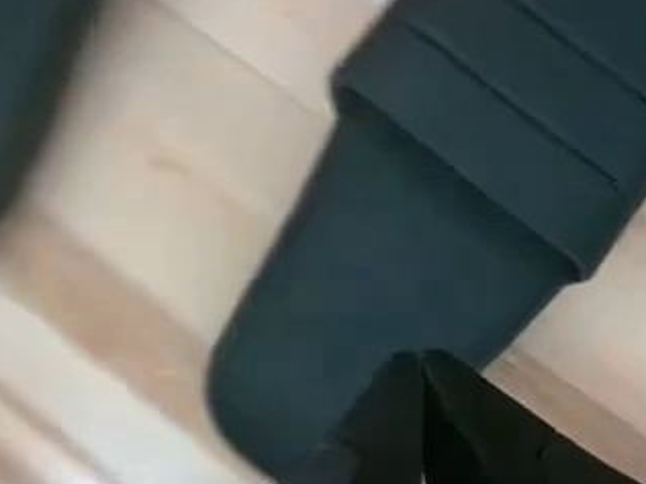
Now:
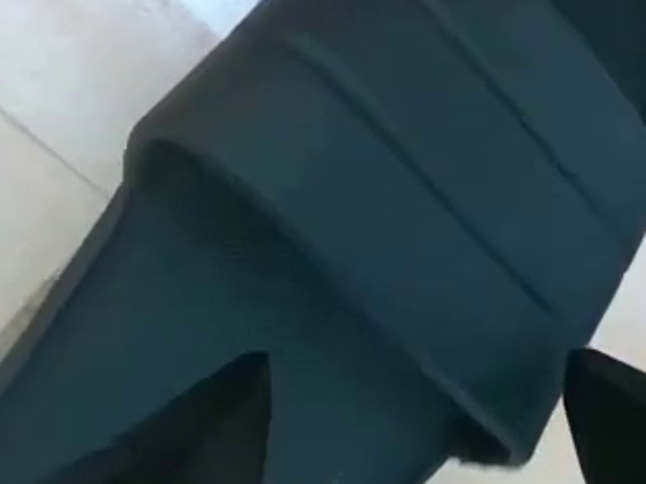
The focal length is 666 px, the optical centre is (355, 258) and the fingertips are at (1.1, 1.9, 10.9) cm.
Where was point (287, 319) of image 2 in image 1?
[435, 199]
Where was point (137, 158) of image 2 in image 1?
[336, 94]
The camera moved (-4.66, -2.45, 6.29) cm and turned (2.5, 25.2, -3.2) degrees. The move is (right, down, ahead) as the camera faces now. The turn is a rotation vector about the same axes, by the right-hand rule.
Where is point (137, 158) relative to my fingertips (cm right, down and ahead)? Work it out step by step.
In image 1: (336, 94)
Lens distortion: small
With the camera's turn undone = (336, 94) rotated by (-2.5, -25.2, 3.2) degrees = (30, 98)
Disparity in x = 30 − 137 = -107 px
Pixels from centre = 30 − 355 = -325 px
Depth = (focal length × move right − pixels from centre × move ahead) ÷ disparity = (666 × (-4.66) − (-325) × 6.29) ÷ (-107) = (-3103.56 − (-2044.25)) ÷ (-107) = -1059.31 ÷ (-107) = 9.9 cm
Right of the camera = (x − centre x) × depth ÷ focal length = (137 − 355) × 9.9 ÷ 666 = -3.2 cm
Down from the camera = (y − centre y) × depth ÷ focal length = (158 − 258) × 9.9 ÷ 666 = -1.5 cm
Offset = (right, down, depth) − fingertips = (-3.2, -1.5, 9.9) − (1.1, 1.9, 10.9) = (-4.3, -3.4, -1.0) cm
Between the fingers? no
